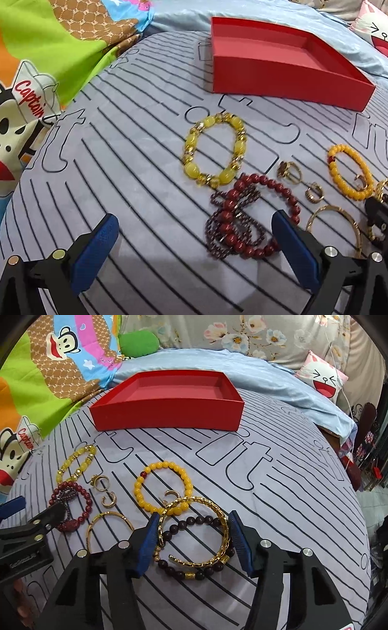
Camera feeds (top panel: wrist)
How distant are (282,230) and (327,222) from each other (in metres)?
0.063

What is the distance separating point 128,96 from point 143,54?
14.6 cm

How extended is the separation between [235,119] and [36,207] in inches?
8.43

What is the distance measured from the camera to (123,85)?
23.9cm

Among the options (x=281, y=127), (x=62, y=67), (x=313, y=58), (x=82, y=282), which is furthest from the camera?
(x=313, y=58)

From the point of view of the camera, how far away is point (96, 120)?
0.639 ft

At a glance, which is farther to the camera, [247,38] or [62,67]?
[247,38]

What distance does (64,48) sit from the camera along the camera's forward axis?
24.4 centimetres

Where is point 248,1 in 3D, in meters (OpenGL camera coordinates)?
(0.249, 0.720, -0.632)

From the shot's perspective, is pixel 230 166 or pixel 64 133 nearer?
pixel 230 166

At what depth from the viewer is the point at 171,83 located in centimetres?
23.4

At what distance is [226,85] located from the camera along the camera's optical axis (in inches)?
8.09

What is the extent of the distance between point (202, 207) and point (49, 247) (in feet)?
0.439

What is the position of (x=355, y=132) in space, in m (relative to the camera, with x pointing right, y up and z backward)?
(0.209, 0.033, -0.178)

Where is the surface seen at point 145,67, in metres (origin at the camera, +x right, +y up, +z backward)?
(-0.075, 0.141, -0.267)

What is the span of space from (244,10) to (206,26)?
0.172 m

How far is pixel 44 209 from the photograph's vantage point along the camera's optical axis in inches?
5.08

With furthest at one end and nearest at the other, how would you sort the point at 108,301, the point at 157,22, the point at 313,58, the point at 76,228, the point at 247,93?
the point at 157,22
the point at 313,58
the point at 247,93
the point at 76,228
the point at 108,301

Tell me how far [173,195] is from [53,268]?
101 mm

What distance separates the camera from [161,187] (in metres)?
0.146

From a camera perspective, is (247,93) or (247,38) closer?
(247,93)

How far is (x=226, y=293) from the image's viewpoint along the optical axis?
0.321 feet

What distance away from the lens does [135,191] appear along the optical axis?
144 mm
